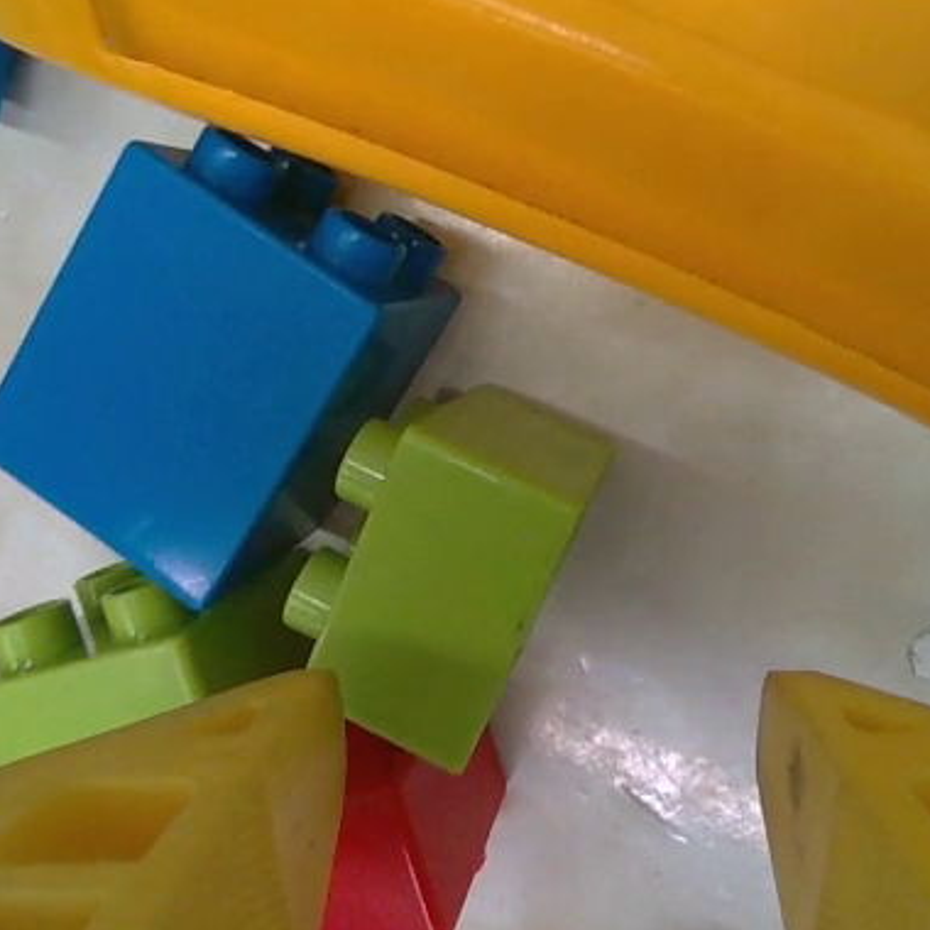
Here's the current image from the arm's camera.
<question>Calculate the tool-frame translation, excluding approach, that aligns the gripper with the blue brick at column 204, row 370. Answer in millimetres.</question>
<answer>36 millimetres left and 28 millimetres up</answer>
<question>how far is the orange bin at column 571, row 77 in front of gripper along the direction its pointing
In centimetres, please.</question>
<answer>0.9 centimetres</answer>
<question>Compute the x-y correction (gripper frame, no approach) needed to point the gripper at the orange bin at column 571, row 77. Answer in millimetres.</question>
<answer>1 millimetre right and 59 millimetres up</answer>
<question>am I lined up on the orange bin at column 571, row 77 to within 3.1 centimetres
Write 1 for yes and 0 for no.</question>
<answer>0</answer>
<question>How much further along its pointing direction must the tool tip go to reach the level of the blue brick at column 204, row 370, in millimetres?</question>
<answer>19 millimetres</answer>
